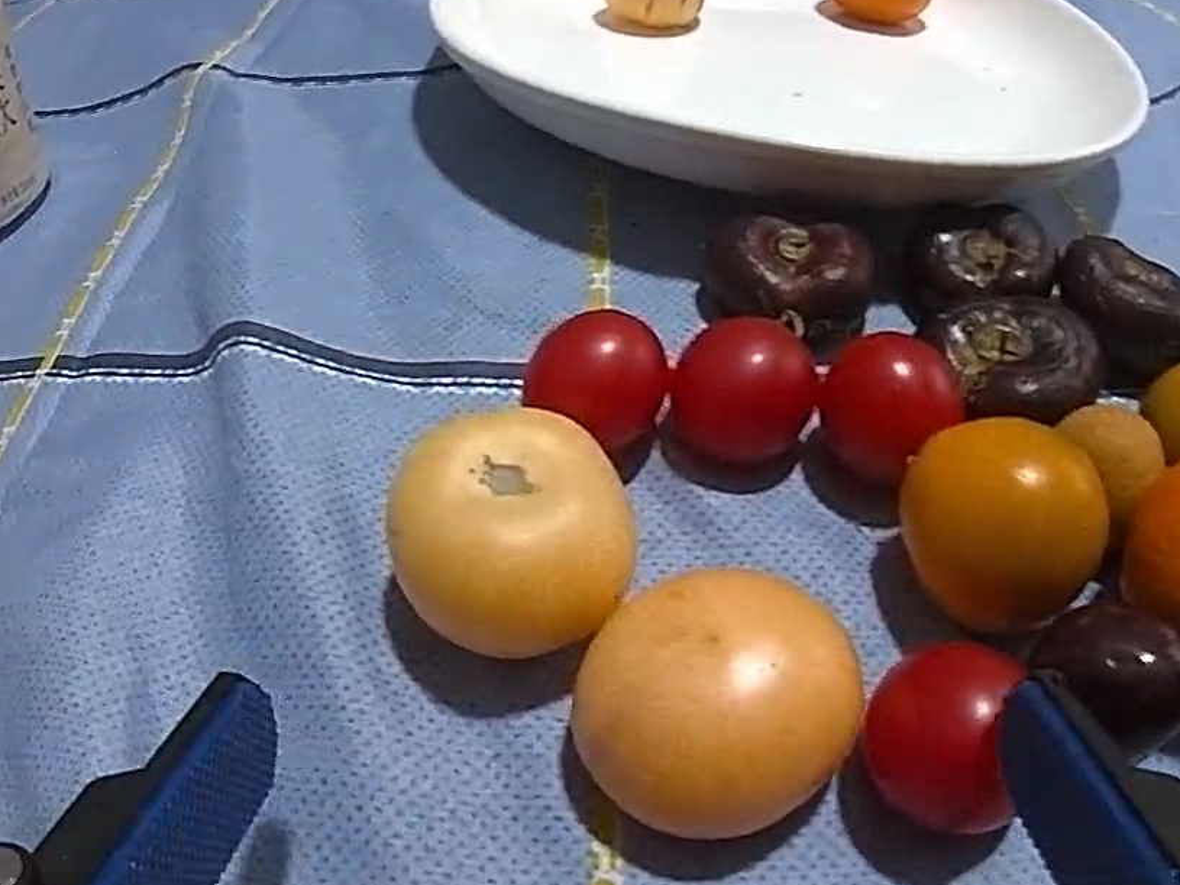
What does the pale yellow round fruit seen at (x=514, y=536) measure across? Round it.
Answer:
The pale yellow round fruit seen at (x=514, y=536) has a width of 0.04 metres.
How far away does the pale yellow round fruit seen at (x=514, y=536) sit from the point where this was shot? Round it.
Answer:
The camera is separated from the pale yellow round fruit seen at (x=514, y=536) by 0.14 metres.
